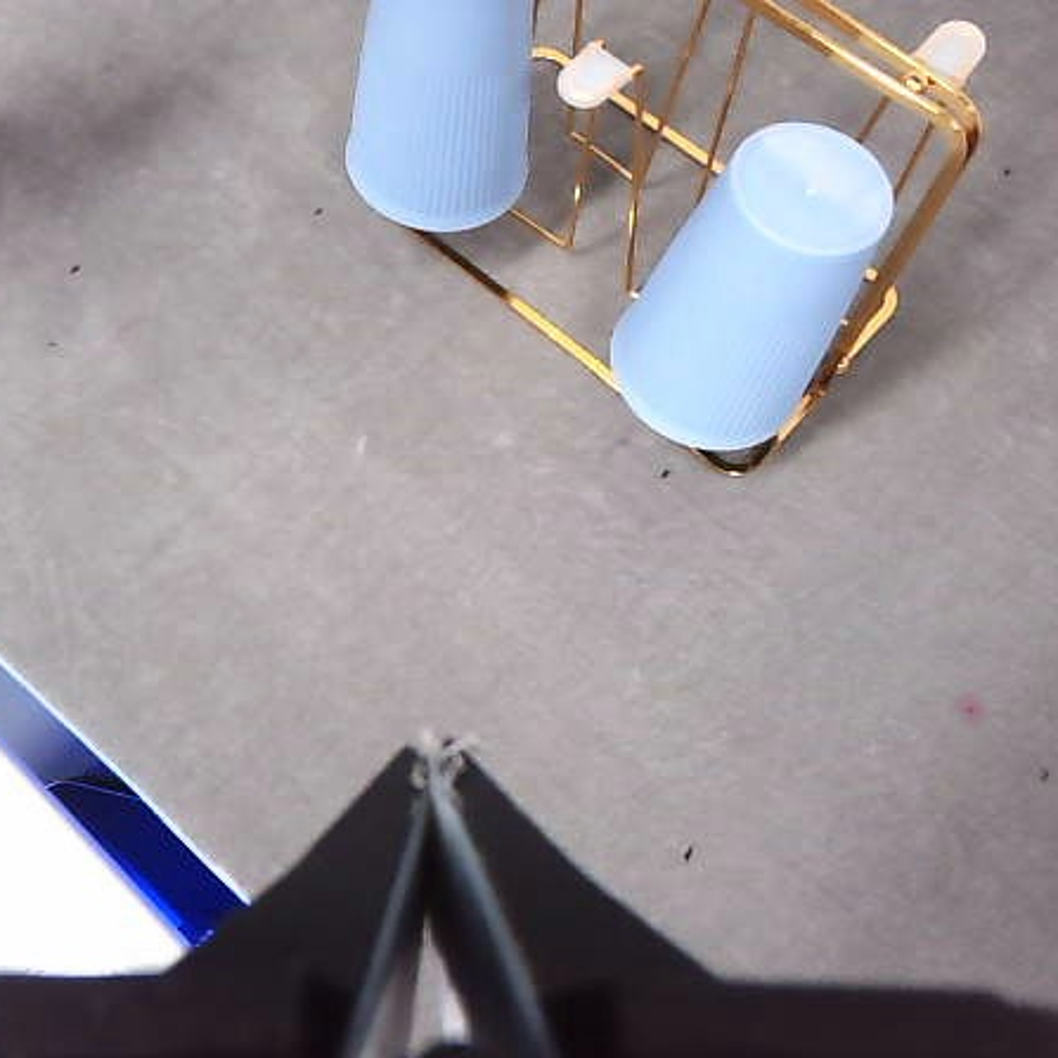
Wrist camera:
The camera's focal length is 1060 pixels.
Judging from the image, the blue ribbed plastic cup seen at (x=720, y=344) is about twelve centimetres long.
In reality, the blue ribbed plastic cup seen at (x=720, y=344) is seven centimetres wide.
